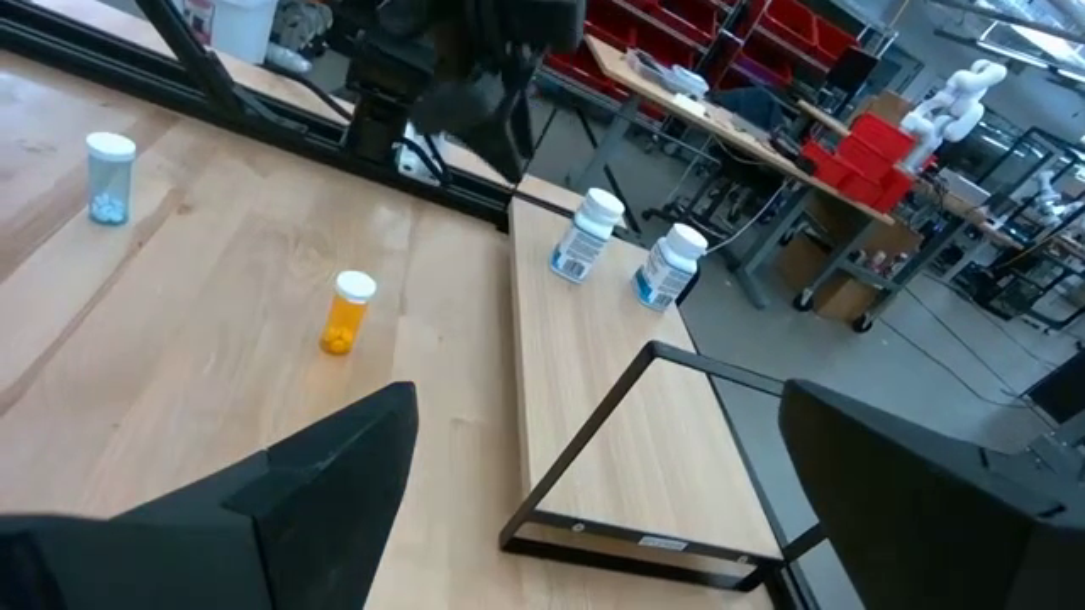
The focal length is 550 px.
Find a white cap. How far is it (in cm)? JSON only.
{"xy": [111, 146], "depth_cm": 36.2}
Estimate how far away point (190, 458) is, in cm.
29.6
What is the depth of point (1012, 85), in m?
4.376
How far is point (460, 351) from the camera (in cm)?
46.0
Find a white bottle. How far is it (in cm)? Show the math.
Location: (597, 217)
Endpoints: (562, 276), (611, 193)
Size in pixels = sqrt((611 - 562)^2 + (276 - 193)^2) = 96 px
Actual size ≈ 9.2 cm
Depth = focal length * actual size / size in pixels = 550 * 9.2 / 96 = 52.7 cm
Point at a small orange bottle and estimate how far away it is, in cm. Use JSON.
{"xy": [356, 287], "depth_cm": 36.8}
